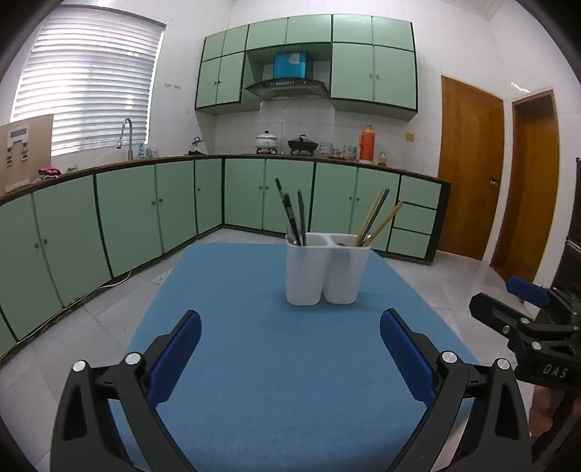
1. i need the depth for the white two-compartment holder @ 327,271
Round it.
16 in
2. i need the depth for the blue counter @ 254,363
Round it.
11 in
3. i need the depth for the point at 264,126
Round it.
91 in
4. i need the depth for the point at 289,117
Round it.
86 in
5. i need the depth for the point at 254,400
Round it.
9 in
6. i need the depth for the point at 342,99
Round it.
63 in
